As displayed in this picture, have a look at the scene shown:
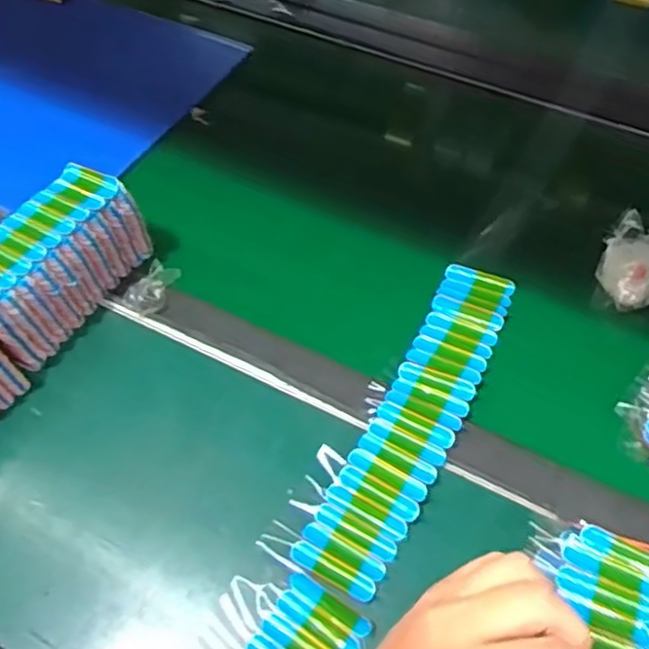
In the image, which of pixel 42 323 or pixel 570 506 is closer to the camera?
pixel 570 506

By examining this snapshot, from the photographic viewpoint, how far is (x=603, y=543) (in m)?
0.44

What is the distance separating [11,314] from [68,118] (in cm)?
34.1

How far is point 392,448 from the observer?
52.2cm

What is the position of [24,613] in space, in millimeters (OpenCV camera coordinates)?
(-200, 194, 499)

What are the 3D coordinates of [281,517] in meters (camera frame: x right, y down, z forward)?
(-0.029, 0.137, 0.505)

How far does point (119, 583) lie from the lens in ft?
1.66

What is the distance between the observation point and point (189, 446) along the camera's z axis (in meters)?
0.55

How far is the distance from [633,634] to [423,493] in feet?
0.52

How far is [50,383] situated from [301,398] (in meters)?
0.20

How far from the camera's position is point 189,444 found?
1.817 ft

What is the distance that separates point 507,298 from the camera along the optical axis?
1.980 ft

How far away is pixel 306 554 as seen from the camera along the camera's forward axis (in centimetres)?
48.5

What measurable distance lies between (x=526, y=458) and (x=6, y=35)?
0.65m

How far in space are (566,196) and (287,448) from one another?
1.703 feet

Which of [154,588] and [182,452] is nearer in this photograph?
[154,588]

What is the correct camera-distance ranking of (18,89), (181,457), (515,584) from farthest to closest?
(18,89)
(181,457)
(515,584)

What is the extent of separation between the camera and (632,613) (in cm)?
41.9

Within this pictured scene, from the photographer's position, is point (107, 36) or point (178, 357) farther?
point (107, 36)

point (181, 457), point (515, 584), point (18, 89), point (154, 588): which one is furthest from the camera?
point (18, 89)

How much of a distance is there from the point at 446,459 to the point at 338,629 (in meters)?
0.14

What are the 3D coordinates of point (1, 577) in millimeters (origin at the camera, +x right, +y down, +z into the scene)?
(-221, 173, 510)

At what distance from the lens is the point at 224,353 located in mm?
585
